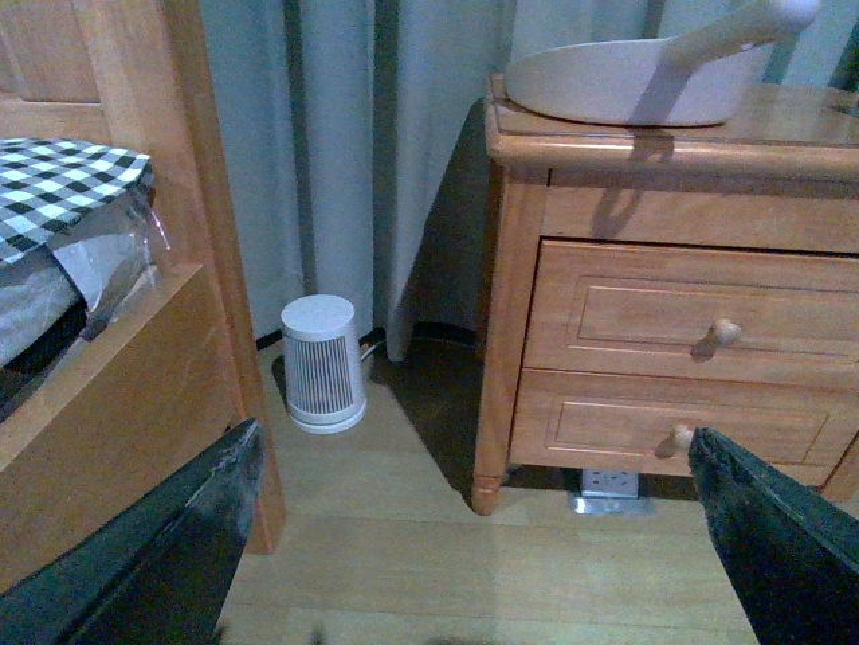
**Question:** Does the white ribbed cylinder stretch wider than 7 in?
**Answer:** no

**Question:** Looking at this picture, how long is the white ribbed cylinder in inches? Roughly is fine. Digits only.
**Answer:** 9

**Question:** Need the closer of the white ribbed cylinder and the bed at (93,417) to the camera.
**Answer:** bed

